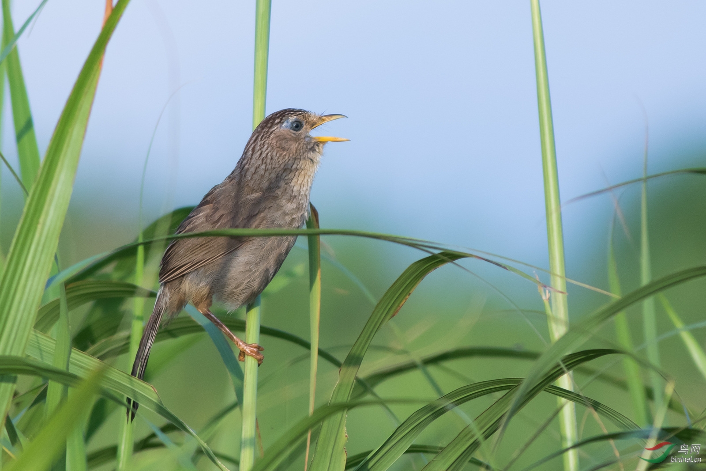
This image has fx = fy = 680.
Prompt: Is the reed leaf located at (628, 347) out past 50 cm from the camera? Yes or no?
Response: No.

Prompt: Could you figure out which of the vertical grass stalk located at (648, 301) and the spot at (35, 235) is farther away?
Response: vertical grass stalk located at (648, 301)

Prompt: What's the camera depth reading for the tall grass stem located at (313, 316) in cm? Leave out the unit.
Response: 34.3

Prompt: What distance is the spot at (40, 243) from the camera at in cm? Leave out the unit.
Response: 25.0

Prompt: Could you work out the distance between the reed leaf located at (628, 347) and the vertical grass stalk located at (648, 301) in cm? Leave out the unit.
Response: 2.5

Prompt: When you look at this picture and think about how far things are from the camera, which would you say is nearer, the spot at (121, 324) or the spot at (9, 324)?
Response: spot at (9, 324)

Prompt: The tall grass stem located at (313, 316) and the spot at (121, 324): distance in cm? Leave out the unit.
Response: 11.6

